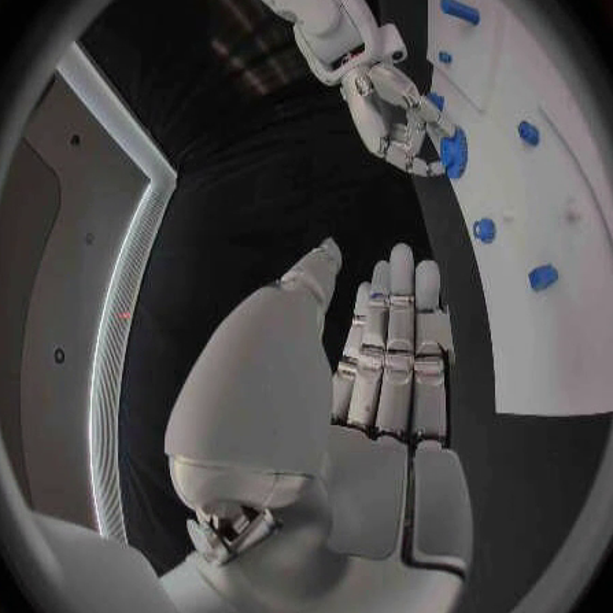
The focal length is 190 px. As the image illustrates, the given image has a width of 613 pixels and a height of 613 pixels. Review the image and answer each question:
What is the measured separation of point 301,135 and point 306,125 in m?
0.108

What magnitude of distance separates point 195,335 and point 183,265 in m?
0.418

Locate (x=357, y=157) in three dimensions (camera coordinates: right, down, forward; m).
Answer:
(0.267, -0.642, 0.857)

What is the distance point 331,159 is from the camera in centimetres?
89.9

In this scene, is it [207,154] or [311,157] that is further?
[207,154]

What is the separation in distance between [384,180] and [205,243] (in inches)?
39.12

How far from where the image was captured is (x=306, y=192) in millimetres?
867

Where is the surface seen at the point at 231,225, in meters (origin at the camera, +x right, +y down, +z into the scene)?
(-0.416, -0.361, 0.948)

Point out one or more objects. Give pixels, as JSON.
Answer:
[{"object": "gear", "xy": [453, 151]}, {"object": "board", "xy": [553, 302]}]

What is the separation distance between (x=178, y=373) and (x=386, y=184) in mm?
1223

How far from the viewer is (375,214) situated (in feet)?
2.362

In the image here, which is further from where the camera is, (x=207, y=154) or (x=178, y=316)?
(x=207, y=154)

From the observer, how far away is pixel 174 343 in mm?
822

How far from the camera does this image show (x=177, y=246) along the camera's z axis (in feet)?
3.480

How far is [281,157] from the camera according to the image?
1022 mm

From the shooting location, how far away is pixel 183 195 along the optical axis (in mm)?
1272

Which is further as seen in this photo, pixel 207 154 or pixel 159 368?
pixel 207 154

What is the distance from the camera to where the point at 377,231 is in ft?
2.268
